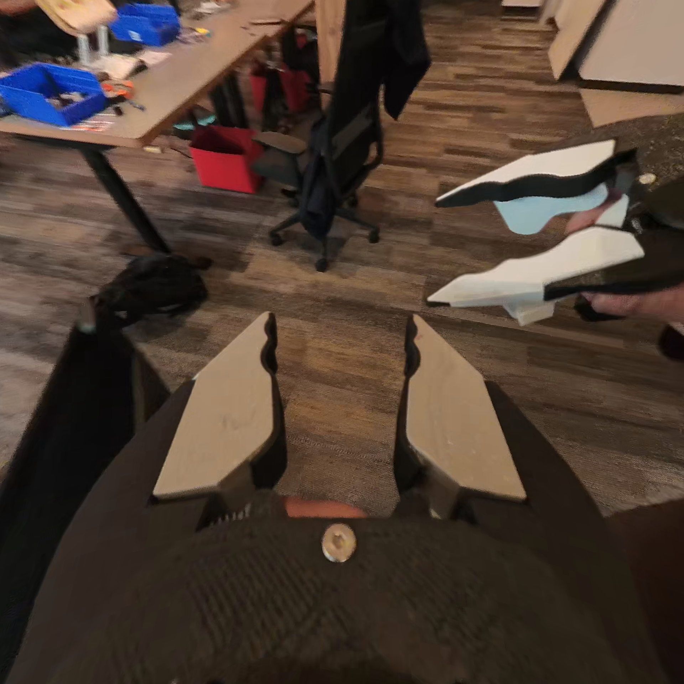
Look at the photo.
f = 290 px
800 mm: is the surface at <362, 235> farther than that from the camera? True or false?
True
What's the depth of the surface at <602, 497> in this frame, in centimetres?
103.3 cm
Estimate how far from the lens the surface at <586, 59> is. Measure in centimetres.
266.2 cm
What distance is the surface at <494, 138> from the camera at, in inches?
91.7 in
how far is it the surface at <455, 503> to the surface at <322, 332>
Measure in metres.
1.368 m
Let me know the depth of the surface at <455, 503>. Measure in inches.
2.5 in
